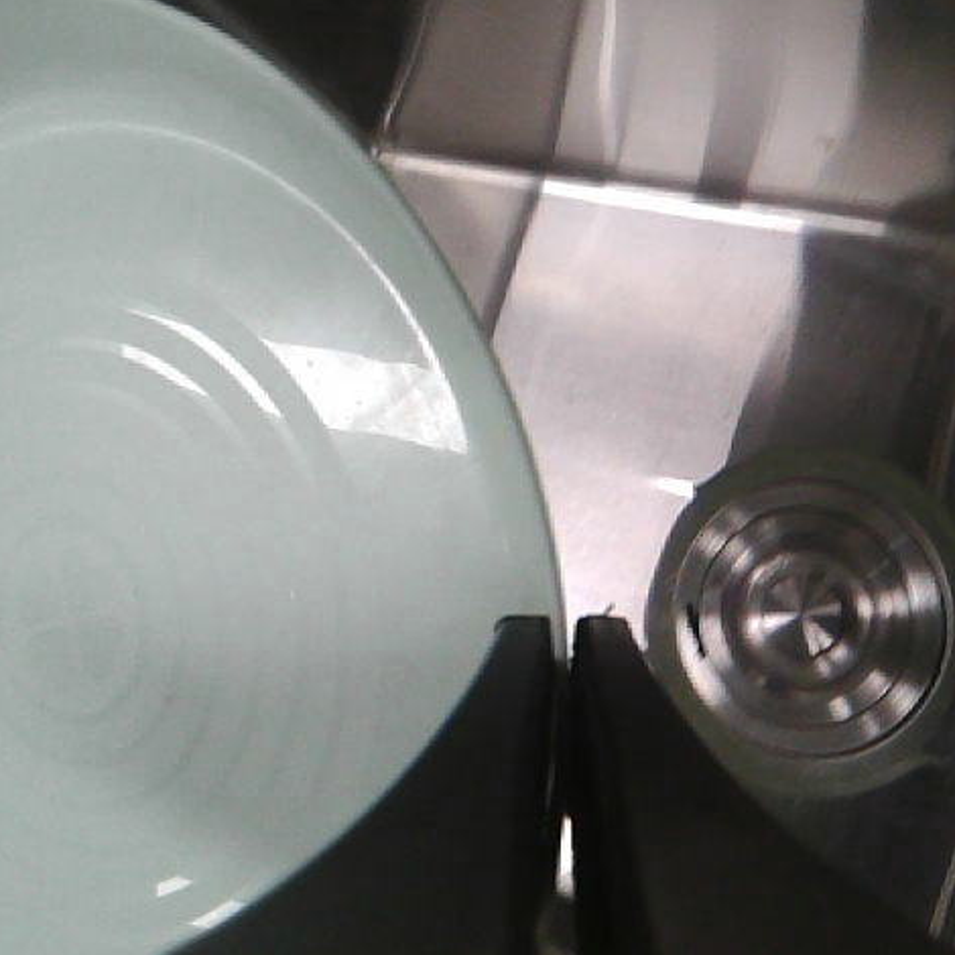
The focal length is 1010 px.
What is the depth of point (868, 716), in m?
0.37
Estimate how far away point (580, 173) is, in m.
0.42
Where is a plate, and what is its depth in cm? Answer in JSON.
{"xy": [230, 511], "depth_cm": 15.0}
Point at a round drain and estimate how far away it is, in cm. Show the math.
Pixel: (807, 598)
Endpoints: (791, 792), (819, 456)
Apparent size = √((819 − 791)² + (792 − 456)²) = 337 px
Physical size ≈ 12.8 cm
Distance = focal length × physical size / apparent size = 1010 × 12.8 / 337 = 38.4 cm
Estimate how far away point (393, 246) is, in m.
0.14
